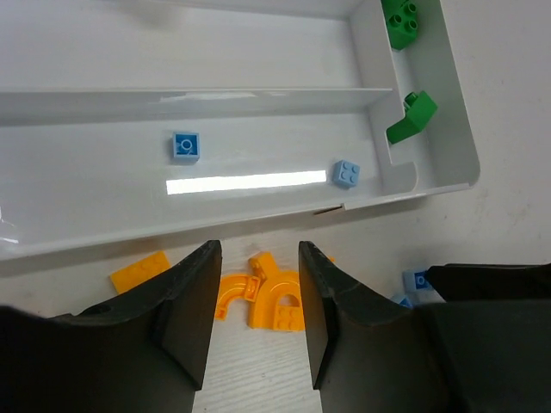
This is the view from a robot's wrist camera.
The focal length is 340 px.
Looking at the gripper camera image, is the blue lego at (347, 171) narrower than 4.5 cm? Answer yes or no.
Yes
Could you work out how the blue lego at (347, 171) must move to reach the blue brick at (416, 281), in terms of the camera's left/right, up/down and forward/back? [cm] Use signs: + is right and up and forward.
6.1, -8.7, 2.3
Starting from the blue lego at (347, 171), which way in the image do you go to reach the orange curved lego at (238, 286): up or down?
down
Relative position in the image: is the blue lego at (347, 171) right or left of the orange curved lego at (238, 286)?
right
